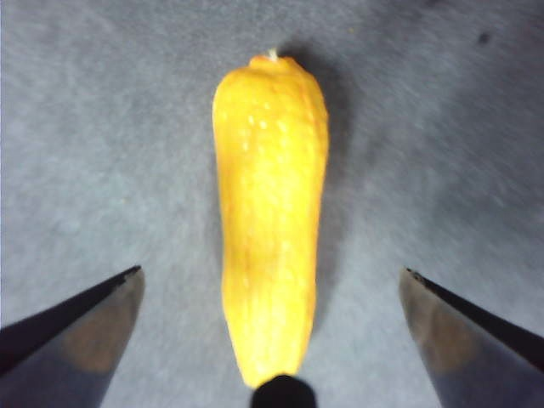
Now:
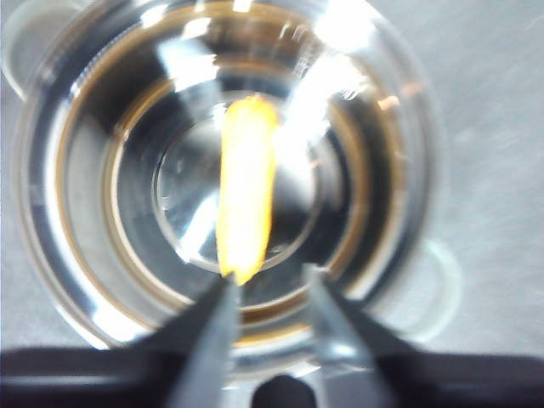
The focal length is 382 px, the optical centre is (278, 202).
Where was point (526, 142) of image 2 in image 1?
out of view
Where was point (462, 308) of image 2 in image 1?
out of view
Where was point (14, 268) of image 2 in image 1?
out of view
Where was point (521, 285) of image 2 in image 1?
out of view
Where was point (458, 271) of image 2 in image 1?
out of view
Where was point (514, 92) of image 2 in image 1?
out of view
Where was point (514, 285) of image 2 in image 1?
out of view
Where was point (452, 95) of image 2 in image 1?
out of view
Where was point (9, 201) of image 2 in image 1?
out of view
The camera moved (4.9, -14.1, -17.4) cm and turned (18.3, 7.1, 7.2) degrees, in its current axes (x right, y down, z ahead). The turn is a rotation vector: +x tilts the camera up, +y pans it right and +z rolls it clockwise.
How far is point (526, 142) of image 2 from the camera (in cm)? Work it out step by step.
Match in image 1: out of view, so can't triangulate
Estimated depth ~ 37.4 cm
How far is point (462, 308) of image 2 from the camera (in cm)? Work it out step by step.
Match in image 1: out of view, so can't triangulate
Estimated depth ~ 35.6 cm
